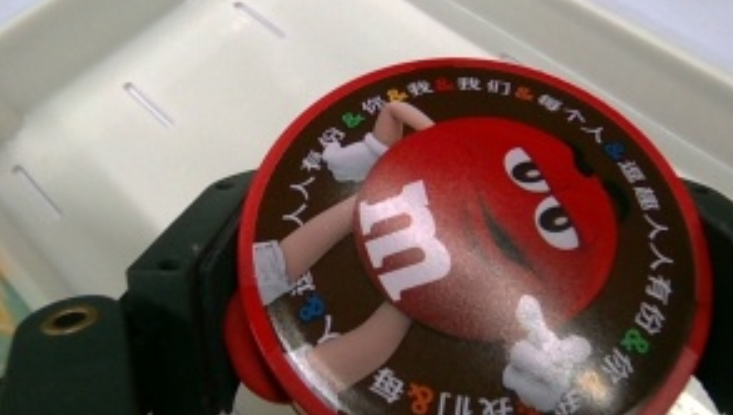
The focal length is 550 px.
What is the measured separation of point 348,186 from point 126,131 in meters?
0.18

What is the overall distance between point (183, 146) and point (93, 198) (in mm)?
39

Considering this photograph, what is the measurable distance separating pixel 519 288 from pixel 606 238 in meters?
0.02

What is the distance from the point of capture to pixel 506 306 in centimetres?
7.4

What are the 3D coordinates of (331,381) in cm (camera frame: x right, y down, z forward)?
(-0.4, 2.2, 7.1)

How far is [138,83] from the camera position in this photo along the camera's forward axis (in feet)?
0.80

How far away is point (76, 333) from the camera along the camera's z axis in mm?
67

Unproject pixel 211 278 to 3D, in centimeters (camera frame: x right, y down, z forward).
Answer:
(-2.1, 1.0, 7.6)

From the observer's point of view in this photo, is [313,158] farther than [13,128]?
No

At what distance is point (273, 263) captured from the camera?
0.258ft

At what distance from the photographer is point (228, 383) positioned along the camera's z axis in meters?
0.08

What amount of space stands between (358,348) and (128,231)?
0.17m

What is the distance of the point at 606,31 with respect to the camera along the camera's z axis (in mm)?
194

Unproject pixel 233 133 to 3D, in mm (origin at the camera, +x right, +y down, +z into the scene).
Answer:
(-54, -31, 228)

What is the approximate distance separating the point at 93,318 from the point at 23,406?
0.047 ft

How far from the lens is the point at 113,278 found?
20.5cm

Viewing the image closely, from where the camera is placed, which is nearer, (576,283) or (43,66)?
(576,283)

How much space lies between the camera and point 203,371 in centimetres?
7.5

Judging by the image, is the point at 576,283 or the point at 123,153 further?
the point at 123,153

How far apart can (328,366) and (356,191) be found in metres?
0.03

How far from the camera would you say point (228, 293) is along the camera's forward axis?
0.269ft
